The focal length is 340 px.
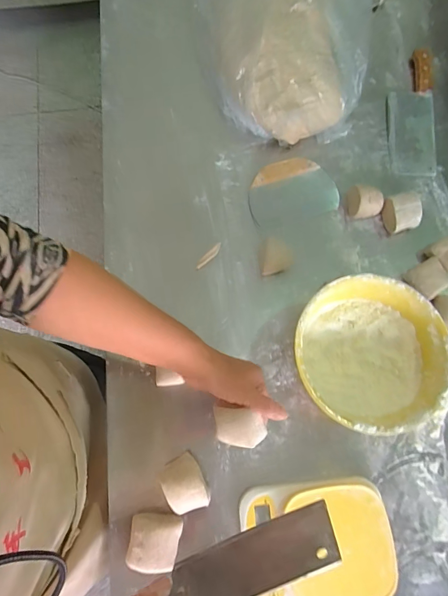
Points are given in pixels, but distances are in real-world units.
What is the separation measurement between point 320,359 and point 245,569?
287mm

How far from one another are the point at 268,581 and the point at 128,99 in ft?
2.65

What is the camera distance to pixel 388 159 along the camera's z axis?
64.7 cm

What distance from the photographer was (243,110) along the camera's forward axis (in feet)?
2.03

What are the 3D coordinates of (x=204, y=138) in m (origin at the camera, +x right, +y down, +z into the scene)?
(-0.039, -0.311, 0.687)

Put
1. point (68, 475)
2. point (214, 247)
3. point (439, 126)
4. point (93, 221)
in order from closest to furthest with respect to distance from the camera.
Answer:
point (68, 475), point (214, 247), point (439, 126), point (93, 221)

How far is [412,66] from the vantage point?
724 mm

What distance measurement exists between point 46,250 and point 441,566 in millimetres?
633

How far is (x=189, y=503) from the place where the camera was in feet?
1.47

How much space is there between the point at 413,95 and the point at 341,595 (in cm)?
82.9

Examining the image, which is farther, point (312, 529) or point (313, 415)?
point (313, 415)

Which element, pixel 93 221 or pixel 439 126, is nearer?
pixel 439 126

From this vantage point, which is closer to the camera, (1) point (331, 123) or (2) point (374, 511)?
(2) point (374, 511)

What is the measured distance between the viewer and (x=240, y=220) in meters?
0.59

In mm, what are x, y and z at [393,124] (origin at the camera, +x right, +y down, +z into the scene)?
(321, -328, 663)

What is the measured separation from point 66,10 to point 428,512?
214.6 cm

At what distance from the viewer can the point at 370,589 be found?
42.4 centimetres

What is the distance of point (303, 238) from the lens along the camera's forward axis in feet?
1.93

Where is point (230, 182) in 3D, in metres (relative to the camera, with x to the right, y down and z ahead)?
(0.012, -0.204, 0.620)

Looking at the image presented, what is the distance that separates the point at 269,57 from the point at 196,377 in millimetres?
529

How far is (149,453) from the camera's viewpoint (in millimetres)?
509

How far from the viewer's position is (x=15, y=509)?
215 millimetres

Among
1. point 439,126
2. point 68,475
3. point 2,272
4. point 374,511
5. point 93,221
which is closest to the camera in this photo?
point 2,272
